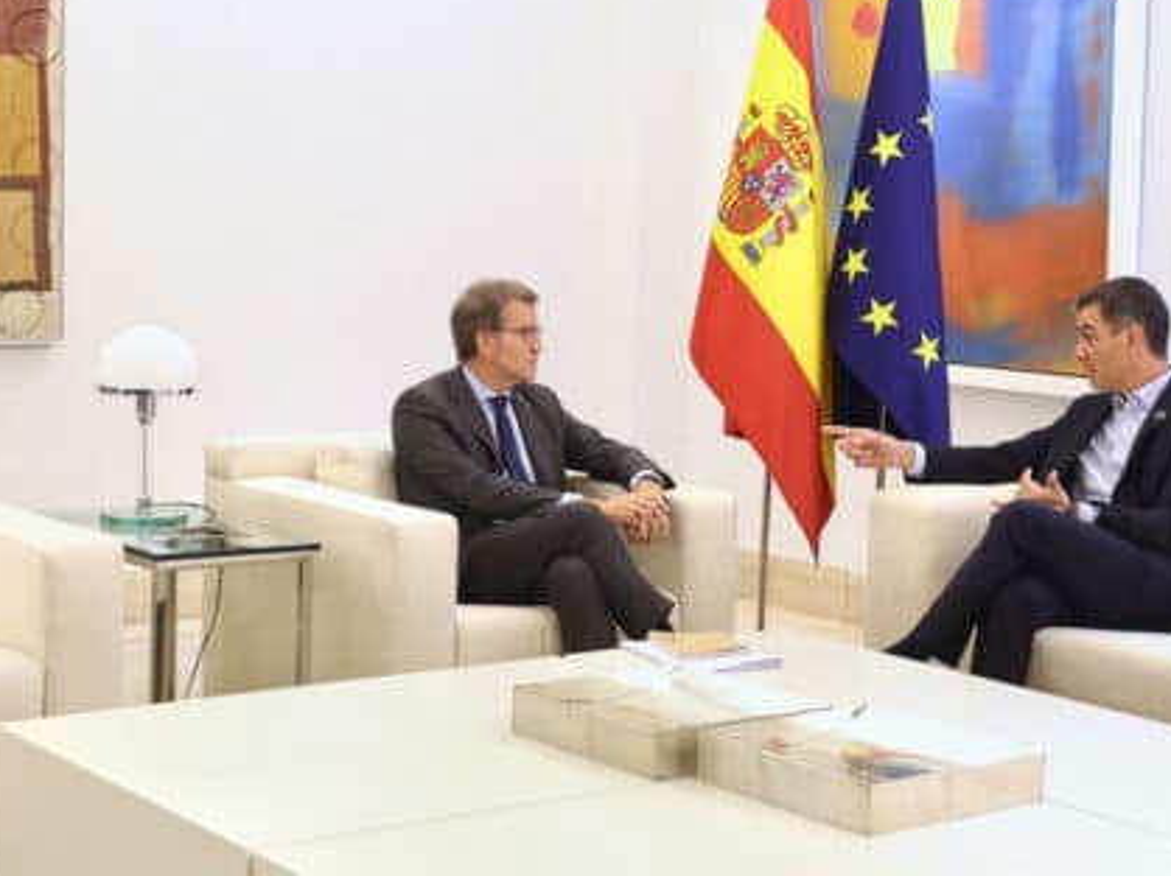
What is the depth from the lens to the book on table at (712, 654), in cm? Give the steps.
Edges: (622, 647), (781, 656)
Real span across the view ≈ 32.2 cm
Span in pixels = √((781 − 622)² + (656 − 647)²) = 159 px
Focal length ≈ 2310 px
Distance from the camera = focal length × real span / span in pixels = 2310 × 32.2 / 159 = 467.8 cm
